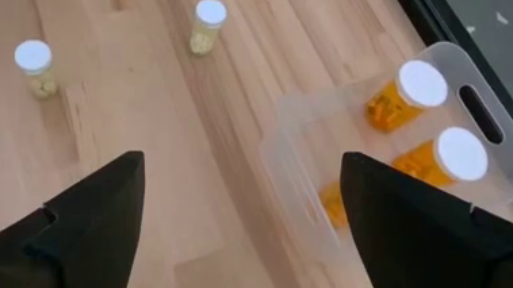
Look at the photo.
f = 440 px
Would a 70 millimeters slot accommodate the white cap seen at (x=460, y=152) widthwise?
Answer:
yep
For this image, determine the depth of the white cap seen at (x=460, y=152). (in millimetres)
Answer:
The camera is 355 millimeters from the white cap seen at (x=460, y=152).
